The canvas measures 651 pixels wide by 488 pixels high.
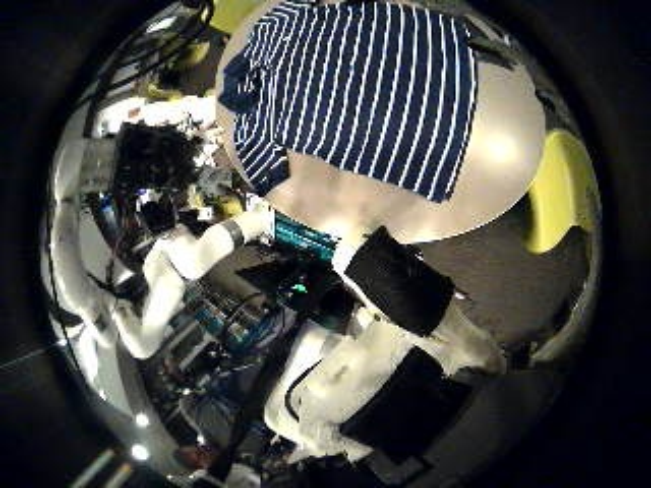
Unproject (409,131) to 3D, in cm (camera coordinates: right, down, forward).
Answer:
(15.4, -18.7, 20.4)

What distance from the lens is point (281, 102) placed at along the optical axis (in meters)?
0.266

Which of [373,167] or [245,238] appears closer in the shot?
[373,167]

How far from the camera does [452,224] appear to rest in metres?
0.238

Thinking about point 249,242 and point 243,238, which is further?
point 249,242

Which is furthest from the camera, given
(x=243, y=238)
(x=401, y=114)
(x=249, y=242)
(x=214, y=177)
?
(x=214, y=177)

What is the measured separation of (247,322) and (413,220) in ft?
11.805

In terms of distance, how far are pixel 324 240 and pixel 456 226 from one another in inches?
13.70

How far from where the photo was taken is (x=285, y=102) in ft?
0.862

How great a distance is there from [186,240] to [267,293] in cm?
25.4

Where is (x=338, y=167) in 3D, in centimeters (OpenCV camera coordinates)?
(3.7, -14.3, 28.5)

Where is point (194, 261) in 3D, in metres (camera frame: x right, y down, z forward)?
(-0.304, 0.051, 0.303)

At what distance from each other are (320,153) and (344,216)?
0.144 m

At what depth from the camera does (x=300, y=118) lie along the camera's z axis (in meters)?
0.271

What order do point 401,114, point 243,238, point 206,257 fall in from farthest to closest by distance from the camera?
point 243,238, point 206,257, point 401,114

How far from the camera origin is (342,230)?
35.6 cm

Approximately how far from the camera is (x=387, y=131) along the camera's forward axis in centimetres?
22.0

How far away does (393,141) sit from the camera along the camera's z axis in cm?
22.5

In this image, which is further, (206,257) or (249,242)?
(249,242)

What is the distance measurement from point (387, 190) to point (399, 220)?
66 mm

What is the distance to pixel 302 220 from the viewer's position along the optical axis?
0.392 metres

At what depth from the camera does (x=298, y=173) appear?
339 mm

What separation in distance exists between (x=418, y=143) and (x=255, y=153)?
37.5 centimetres
